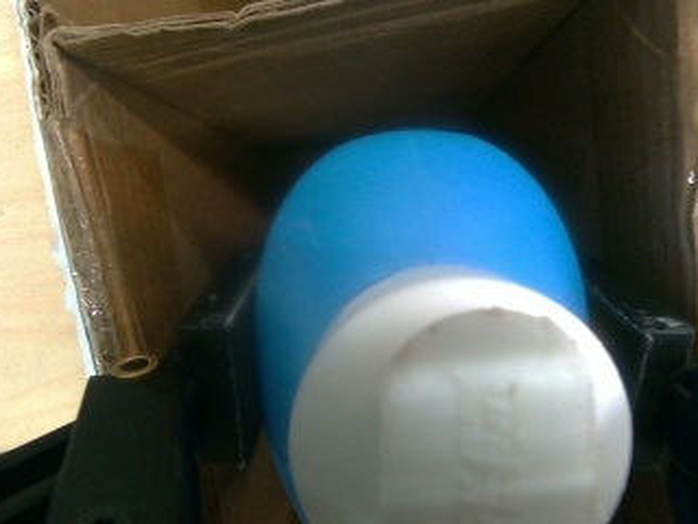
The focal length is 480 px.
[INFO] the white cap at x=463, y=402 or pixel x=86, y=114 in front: The white cap at x=463, y=402
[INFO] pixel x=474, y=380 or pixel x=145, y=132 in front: Pixel x=474, y=380
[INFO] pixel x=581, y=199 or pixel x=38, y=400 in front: Pixel x=581, y=199
